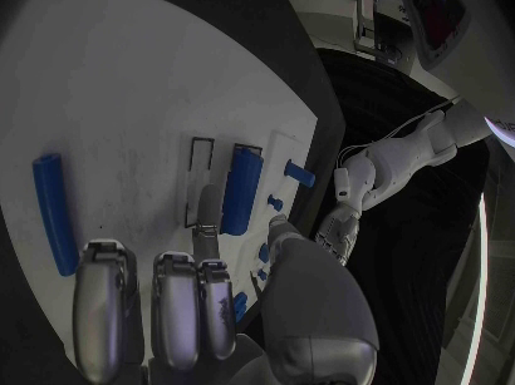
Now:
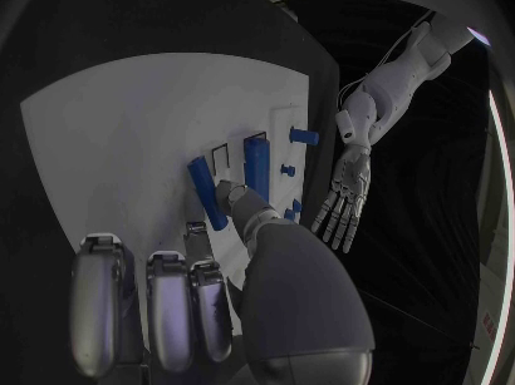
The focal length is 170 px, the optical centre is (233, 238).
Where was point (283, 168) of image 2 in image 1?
[270, 199]
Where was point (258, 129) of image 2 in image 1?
[254, 143]
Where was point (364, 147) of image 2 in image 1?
[356, 210]
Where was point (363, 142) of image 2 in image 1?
[355, 205]
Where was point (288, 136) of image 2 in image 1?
[283, 167]
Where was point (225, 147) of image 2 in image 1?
[211, 143]
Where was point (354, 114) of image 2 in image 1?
[353, 175]
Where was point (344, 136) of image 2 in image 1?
[339, 193]
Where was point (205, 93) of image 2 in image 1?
[206, 72]
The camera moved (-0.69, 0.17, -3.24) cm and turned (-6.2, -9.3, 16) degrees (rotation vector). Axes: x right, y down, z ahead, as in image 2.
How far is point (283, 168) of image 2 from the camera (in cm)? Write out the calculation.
In image 1: (270, 199)
Lens distortion: too large to triangulate
Depth by eye ≈ 24.6 cm
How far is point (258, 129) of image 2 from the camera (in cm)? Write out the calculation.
In image 1: (254, 143)
Lens distortion: too large to triangulate
Depth by eye ≈ 18.8 cm
